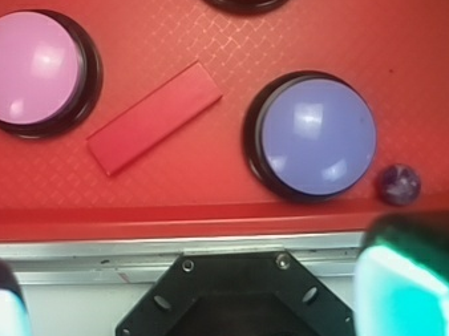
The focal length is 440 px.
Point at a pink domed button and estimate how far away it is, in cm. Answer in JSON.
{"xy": [29, 68], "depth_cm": 26.9}
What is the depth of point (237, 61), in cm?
30.5
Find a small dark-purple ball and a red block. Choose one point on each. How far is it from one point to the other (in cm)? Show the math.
Small dark-purple ball: pixel (400, 186), depth ~ 27.8 cm
Red block: pixel (154, 117), depth ~ 29.1 cm
Offset in the image plane ~ 16.5 cm
Depth offset = 29.1 - 27.8 = 1.3 cm
Straight-line distance = sqrt(offset in the image plane**2 + depth offset**2) = sqrt(16.5**2 + 1.3**2) = 16.6 cm
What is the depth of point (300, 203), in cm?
29.7
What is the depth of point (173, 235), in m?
0.287
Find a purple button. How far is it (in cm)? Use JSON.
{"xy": [319, 134], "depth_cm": 26.5}
